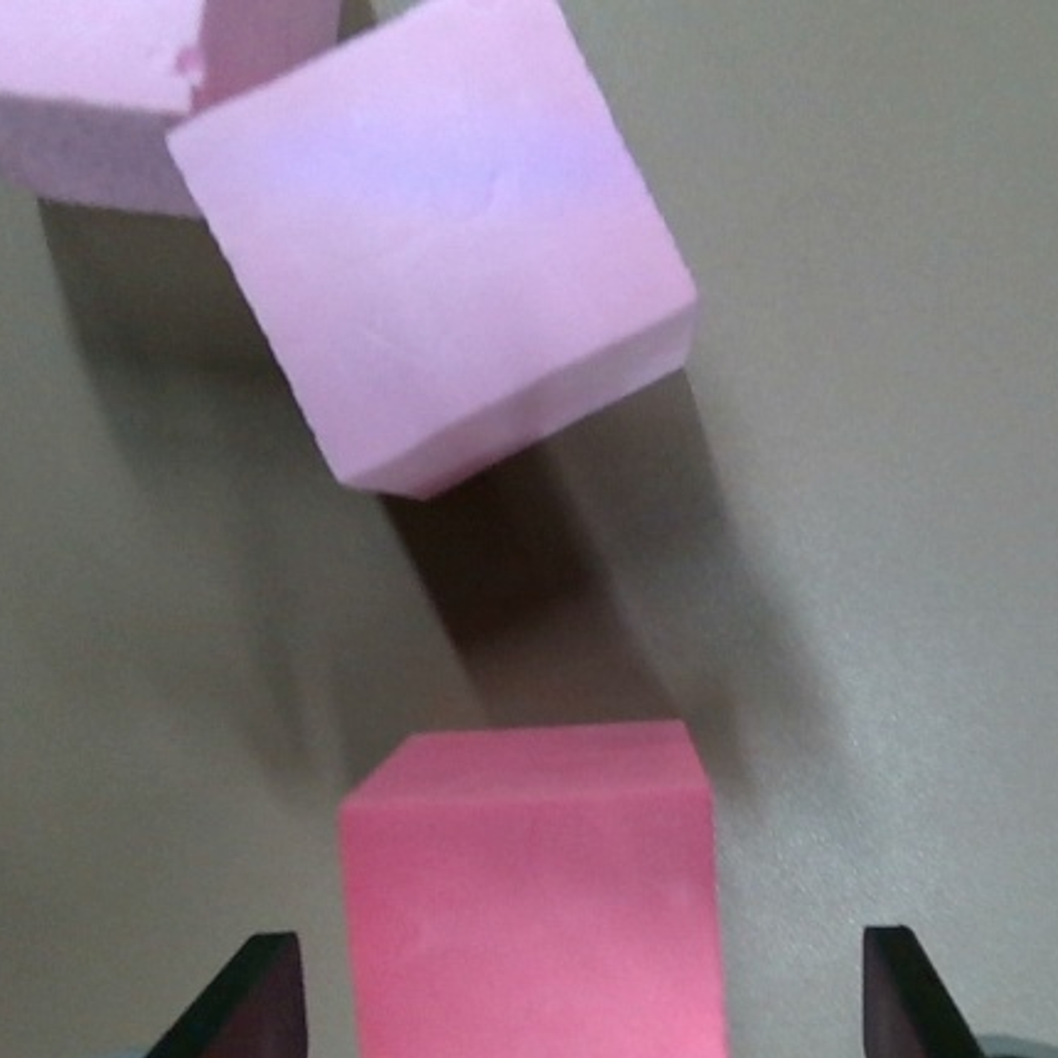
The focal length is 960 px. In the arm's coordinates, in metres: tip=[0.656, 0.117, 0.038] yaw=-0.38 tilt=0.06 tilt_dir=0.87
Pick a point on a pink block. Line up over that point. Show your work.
Pink block: pixel (530, 867)
Where the gripper would land: (584, 941)
Gap right in the image ≈ -0.007 m
Gap up in the image ≈ 0.019 m
Image right, in the arm's axes = (cos(yaw), sin(yaw)) = (cos(-0.38), sin(-0.38)) = (0.929, -0.371)
Image up, in the arm's axes = (-sin(yaw), cos(yaw)) = (0.371, 0.929)
Move = gap right × image right + gap up × image up = -0.007 × (0.929, -0.371) + 0.019 × (0.371, 0.929) = (0.001, 0.020) m
New position = tip + move = (0.656, 0.117) + (0.001, 0.020) = (0.657, 0.137) m
Distance to move = √(0.001² + 0.020²) = 0.02002 m
Lined up before moving (within 0.02 m)? 0.02002 ≥ 0.02, so no
